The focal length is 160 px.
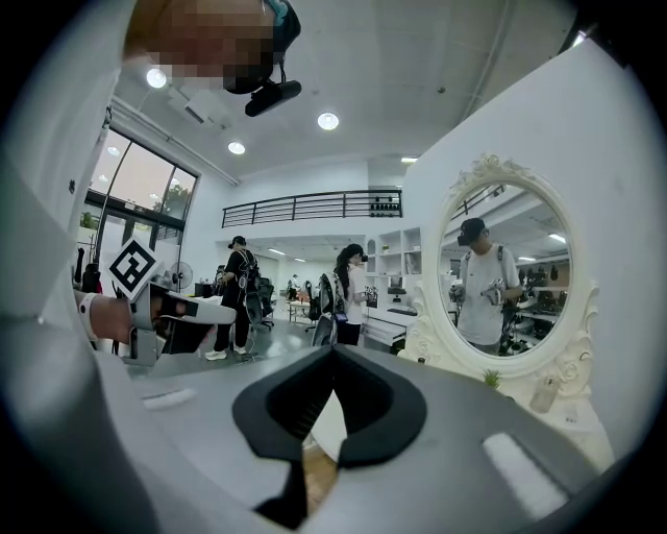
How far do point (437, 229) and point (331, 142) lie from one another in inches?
192.55

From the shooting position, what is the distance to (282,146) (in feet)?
13.35

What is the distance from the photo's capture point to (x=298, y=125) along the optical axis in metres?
3.43

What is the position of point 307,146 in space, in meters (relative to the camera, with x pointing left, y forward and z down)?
(0.749, 4.078, -3.611)

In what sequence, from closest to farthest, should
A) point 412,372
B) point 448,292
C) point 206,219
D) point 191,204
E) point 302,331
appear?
point 412,372 < point 448,292 < point 302,331 < point 191,204 < point 206,219

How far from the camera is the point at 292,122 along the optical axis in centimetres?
332.9

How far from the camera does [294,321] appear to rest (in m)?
4.02

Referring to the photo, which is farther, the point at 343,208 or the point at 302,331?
the point at 343,208

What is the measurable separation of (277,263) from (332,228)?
101.83 inches

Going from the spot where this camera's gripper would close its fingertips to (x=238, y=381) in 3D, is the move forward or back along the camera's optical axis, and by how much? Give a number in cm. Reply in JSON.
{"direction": "back", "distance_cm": 5.1}

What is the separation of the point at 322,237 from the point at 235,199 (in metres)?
3.96

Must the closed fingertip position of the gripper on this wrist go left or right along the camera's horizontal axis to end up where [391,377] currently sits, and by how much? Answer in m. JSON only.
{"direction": "right", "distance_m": 0.033}

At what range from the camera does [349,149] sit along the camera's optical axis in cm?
412.3

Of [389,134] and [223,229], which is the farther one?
[223,229]

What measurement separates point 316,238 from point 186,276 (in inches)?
159.36

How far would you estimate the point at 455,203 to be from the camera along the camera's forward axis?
1.488 ft

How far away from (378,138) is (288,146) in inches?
106.81

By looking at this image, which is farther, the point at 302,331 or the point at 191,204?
the point at 191,204

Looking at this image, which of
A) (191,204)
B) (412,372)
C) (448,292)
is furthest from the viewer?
(191,204)

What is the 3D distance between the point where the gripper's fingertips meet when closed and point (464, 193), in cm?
64.1

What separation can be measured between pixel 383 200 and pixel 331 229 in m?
1.69

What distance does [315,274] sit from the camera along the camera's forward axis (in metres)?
5.29

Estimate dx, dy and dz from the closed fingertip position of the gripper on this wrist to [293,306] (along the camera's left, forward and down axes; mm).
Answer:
(1124, 4268, 1113)

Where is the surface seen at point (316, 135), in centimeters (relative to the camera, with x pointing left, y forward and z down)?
(46.6, 371.4, -371.6)

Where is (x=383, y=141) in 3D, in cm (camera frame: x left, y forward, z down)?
(-145.7, 375.1, -360.3)

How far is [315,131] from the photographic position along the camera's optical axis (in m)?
3.62

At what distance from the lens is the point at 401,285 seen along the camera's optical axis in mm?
3067
